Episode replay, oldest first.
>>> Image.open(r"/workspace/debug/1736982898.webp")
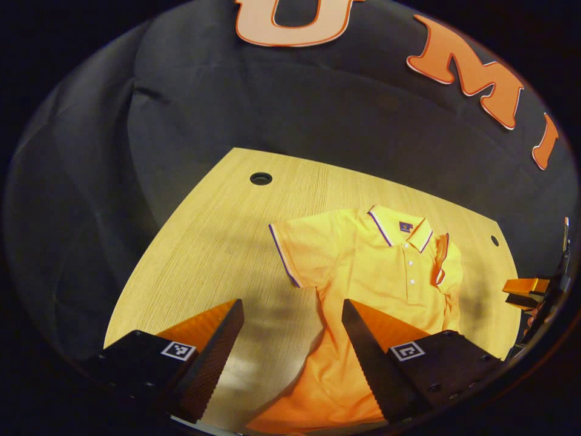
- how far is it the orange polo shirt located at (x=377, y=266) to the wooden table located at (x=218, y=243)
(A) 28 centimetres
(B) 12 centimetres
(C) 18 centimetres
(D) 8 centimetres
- A
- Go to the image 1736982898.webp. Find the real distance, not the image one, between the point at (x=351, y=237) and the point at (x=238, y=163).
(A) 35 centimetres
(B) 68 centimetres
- A
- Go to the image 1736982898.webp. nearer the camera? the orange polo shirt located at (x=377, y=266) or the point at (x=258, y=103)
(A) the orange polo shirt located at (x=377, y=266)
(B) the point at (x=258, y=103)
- A
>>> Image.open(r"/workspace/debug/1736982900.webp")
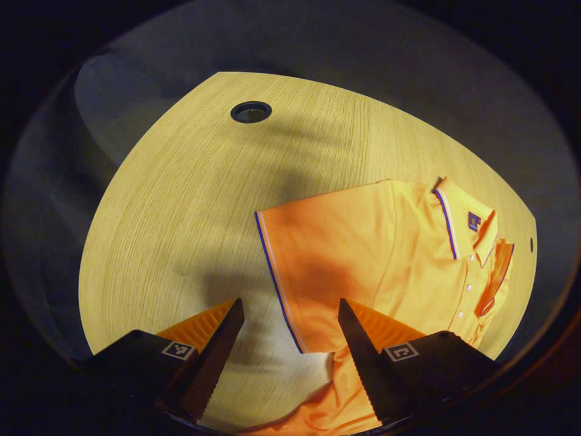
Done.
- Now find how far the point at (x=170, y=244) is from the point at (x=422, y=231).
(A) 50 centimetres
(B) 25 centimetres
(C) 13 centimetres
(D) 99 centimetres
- B
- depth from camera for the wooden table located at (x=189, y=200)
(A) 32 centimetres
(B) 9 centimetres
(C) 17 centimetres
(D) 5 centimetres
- C
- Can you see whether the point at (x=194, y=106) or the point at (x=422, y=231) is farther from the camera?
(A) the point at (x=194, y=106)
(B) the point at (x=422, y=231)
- A
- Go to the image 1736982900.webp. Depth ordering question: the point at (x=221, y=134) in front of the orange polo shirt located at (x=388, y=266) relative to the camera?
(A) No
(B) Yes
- A
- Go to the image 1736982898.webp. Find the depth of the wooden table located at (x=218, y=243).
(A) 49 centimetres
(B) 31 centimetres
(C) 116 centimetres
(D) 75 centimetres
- B
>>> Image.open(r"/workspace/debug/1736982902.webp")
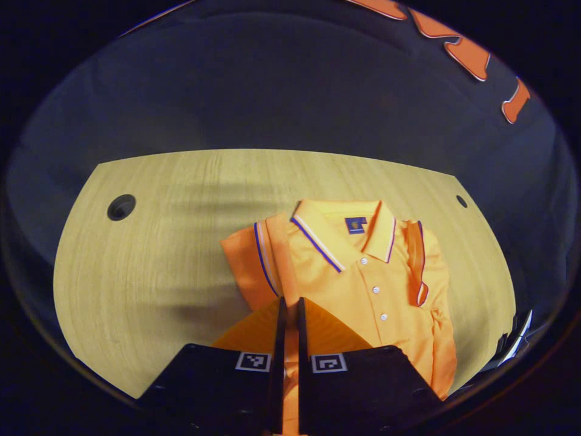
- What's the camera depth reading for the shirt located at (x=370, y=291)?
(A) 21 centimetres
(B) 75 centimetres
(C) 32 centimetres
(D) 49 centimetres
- A
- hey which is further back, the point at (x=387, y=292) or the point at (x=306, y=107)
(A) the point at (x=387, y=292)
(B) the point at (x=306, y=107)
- B
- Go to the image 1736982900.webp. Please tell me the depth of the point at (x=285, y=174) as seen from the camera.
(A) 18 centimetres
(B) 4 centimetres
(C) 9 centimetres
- A
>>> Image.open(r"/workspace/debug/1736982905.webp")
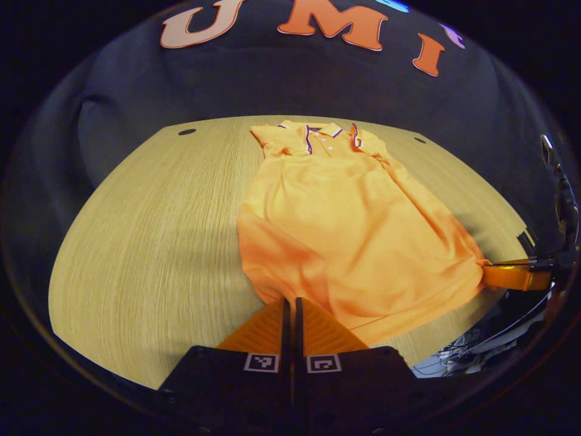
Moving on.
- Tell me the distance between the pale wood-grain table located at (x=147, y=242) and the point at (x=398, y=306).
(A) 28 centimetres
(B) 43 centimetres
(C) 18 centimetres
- A
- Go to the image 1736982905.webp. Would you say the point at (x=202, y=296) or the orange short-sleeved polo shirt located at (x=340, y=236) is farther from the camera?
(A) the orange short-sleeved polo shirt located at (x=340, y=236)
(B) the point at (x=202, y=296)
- A
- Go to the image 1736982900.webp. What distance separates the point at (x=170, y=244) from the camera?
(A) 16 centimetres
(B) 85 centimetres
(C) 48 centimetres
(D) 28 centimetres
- A
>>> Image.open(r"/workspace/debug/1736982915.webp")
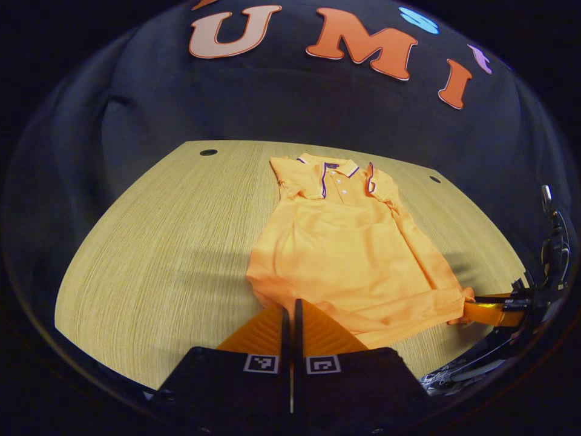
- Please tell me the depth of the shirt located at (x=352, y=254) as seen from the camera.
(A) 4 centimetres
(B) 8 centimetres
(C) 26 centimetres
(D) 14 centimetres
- C
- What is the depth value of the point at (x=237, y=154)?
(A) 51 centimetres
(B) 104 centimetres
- A
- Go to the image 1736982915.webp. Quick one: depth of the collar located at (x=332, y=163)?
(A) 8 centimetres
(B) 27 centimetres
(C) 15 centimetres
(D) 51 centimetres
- D
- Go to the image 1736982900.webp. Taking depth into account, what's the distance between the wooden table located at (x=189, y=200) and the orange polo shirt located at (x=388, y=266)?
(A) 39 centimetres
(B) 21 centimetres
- B
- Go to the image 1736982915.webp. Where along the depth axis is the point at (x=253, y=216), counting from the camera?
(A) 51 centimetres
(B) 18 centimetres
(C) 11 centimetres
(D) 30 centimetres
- D
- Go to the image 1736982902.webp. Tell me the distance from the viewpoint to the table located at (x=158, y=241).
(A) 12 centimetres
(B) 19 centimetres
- B
